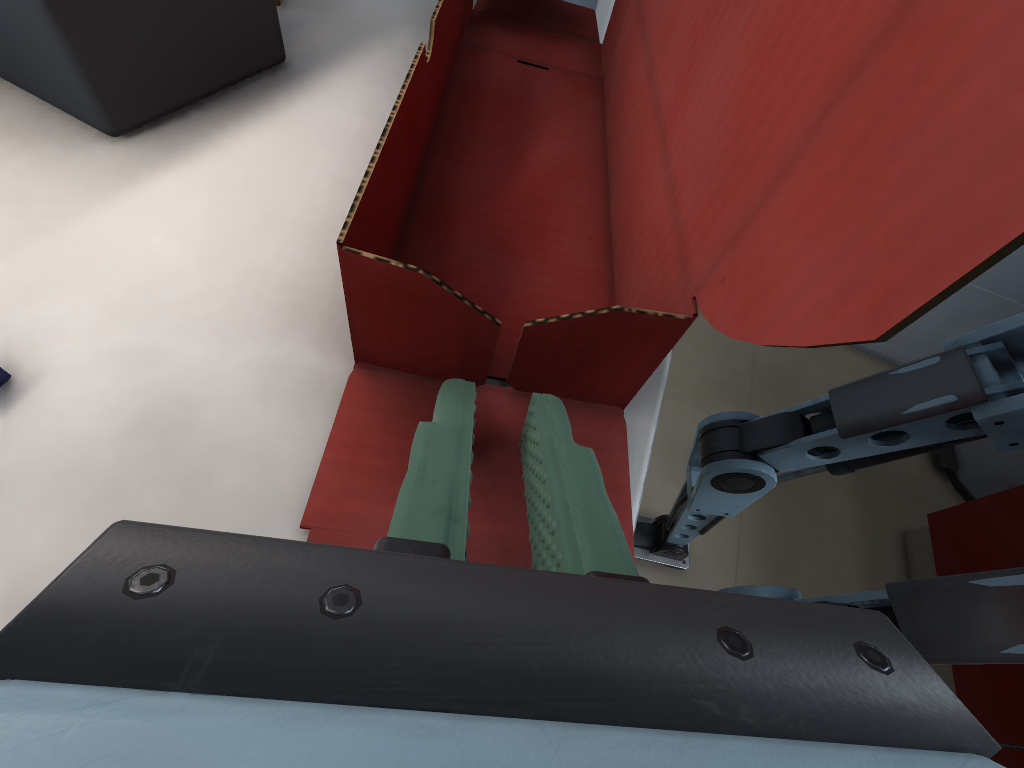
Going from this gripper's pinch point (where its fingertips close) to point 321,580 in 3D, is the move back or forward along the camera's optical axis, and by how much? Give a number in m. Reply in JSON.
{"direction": "back", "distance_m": 0.096}

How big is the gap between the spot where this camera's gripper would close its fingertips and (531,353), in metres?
0.023

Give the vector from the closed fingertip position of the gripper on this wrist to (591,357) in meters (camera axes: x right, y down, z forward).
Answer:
(0.031, -0.018, 0.001)

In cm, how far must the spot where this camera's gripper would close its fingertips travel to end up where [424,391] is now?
3.2

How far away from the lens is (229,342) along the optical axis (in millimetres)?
166

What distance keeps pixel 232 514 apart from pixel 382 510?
43 mm

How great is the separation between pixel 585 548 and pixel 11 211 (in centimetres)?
24.5

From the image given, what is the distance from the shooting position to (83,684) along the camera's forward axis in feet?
0.140

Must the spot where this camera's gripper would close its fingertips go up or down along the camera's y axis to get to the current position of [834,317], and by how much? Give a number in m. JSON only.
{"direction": "up", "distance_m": 0.021}

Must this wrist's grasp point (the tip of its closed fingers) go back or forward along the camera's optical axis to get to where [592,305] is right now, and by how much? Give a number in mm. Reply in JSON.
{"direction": "forward", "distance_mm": 54}

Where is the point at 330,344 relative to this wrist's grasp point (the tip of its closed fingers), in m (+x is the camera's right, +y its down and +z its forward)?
(-0.063, -0.024, 0.021)

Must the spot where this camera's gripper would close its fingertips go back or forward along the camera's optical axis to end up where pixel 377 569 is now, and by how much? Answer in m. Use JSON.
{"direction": "back", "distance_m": 0.093}

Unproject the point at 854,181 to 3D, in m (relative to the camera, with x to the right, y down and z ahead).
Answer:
(0.061, -0.036, 0.082)

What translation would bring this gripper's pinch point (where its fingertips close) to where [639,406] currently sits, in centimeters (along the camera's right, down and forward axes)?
(5.5, -0.1, 3.3)

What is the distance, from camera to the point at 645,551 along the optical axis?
3.250 feet

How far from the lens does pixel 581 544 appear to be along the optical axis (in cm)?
8.9

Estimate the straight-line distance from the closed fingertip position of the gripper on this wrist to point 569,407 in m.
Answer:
0.036

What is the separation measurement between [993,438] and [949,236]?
1.833ft

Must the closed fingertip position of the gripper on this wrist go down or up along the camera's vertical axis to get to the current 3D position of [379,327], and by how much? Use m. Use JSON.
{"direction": "up", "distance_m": 0.028}

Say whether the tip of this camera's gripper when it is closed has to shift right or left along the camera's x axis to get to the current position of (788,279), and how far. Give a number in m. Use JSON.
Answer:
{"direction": "right", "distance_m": 0.061}
